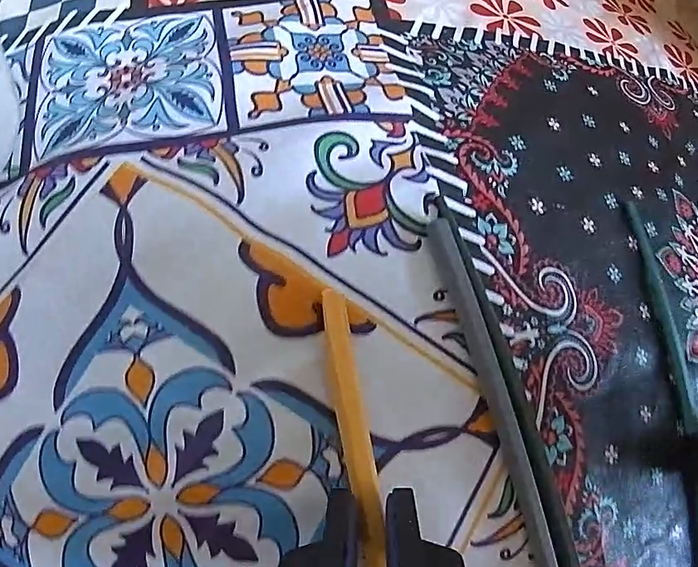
What's the camera depth reading for the spot at pixel <647, 559>?
(a) 0.211 m
(b) 0.132 m

b

need distance the spot at pixel <370, 428> to the spot at pixel <366, 388>
Give it in m.

0.011 m.

Estimate the camera's range to the spot at pixel <486, 385>.
(a) 0.243 m
(b) 0.137 m

b

Which is closest to the camera between the spot at pixel <669, 138> and the spot at pixel <662, 551>?
(a) the spot at pixel <669, 138>
(b) the spot at pixel <662, 551>

b

Give the depth of the spot at pixel <370, 428> relative to the camera.
(a) 0.064 m
(b) 0.529 m
(c) 0.129 m
(d) 0.261 m

c

What depth does the camera see the spot at pixel <366, 388> at?
(a) 0.440 m
(b) 0.133 m
(c) 0.242 m

b

